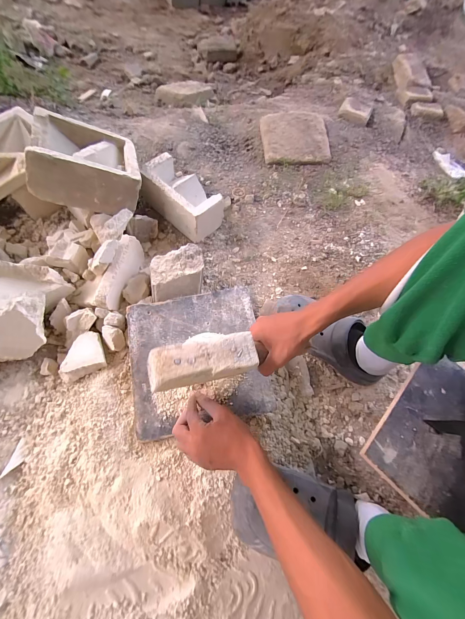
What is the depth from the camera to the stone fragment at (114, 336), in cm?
49.6
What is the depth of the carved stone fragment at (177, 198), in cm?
65.3
